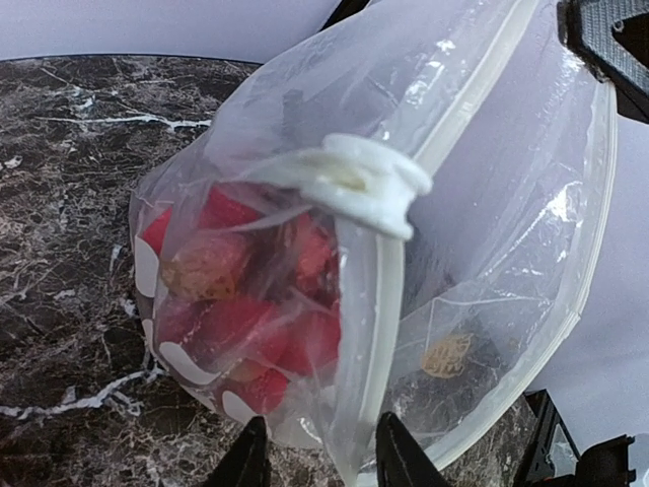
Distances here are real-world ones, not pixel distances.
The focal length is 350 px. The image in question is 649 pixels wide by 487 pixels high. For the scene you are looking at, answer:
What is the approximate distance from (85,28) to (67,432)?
0.432 metres

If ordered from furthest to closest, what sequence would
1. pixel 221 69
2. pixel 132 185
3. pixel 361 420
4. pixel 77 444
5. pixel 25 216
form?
1. pixel 221 69
2. pixel 132 185
3. pixel 25 216
4. pixel 77 444
5. pixel 361 420

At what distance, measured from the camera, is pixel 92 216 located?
0.758ft

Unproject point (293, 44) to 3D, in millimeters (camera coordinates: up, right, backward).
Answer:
(358, -39, -552)

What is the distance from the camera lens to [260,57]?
0.534 m

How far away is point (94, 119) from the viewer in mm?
277

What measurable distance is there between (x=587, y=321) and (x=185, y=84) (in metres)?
0.647

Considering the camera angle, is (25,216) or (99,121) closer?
(25,216)

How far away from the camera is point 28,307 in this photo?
170mm

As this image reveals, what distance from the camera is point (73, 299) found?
0.193m

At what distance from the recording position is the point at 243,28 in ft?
1.518

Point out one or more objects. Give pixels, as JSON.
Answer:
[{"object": "slider", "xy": [360, 178]}, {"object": "zipper strip", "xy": [377, 305]}, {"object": "red fruits", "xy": [244, 309]}]

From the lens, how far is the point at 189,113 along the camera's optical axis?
1.163ft

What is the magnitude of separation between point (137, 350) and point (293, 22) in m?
0.544

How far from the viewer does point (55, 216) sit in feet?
0.694

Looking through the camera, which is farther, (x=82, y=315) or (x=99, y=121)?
(x=99, y=121)

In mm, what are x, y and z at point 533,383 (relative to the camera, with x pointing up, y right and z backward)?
(-231, 366, -473)

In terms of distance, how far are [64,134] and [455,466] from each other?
492mm
